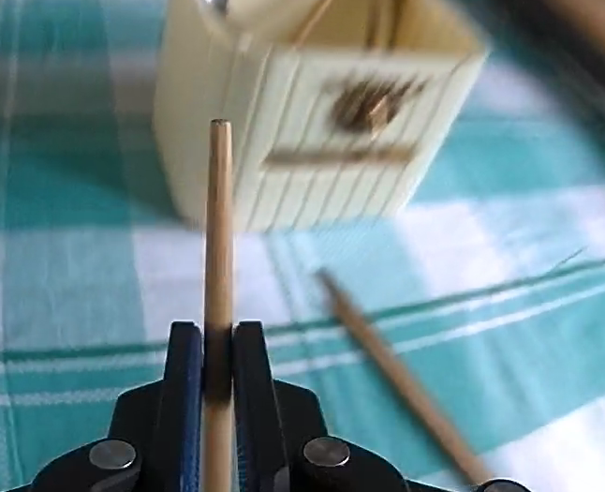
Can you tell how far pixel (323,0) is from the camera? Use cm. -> 35.6cm
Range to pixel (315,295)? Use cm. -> 32.4cm
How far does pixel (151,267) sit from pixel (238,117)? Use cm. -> 9.6cm
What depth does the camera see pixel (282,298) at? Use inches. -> 12.4in
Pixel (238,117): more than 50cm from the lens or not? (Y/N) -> N
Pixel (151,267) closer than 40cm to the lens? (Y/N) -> Y
